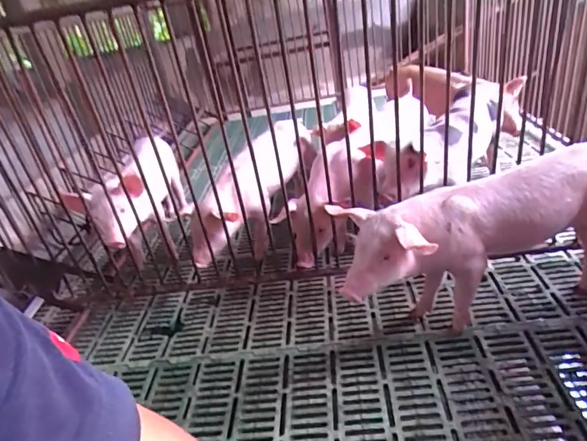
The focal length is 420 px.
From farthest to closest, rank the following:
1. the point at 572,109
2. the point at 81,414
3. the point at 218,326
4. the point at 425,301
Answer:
1. the point at 572,109
2. the point at 218,326
3. the point at 425,301
4. the point at 81,414

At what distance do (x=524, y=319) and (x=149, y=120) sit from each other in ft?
3.219

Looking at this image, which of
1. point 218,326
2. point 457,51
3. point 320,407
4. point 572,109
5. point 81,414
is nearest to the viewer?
point 81,414

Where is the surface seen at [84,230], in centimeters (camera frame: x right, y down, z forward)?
(-56.8, 2.7, 114.5)

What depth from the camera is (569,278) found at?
3.166 feet

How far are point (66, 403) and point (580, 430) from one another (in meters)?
0.782

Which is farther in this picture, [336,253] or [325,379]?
[336,253]

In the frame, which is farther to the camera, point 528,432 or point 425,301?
point 425,301

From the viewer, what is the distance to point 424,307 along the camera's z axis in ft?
3.167

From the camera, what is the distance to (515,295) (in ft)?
3.167

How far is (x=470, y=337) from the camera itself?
872mm

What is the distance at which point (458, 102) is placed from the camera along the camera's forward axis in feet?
3.655

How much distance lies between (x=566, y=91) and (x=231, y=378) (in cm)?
135.8

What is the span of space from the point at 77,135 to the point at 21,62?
0.647 ft

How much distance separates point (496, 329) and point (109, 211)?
38.76 inches

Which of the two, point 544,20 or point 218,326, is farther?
point 544,20

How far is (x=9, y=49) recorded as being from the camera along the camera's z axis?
0.970 metres

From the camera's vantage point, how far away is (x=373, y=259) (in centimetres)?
73.8

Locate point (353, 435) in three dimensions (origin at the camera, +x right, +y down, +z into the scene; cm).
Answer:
(10.7, 38.1, 74.3)

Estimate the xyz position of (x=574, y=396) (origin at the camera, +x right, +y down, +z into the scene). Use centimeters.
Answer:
(49.1, 30.7, 72.8)

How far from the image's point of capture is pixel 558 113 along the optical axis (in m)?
1.449

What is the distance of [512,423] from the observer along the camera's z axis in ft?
2.313

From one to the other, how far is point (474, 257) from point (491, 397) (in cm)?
25.1
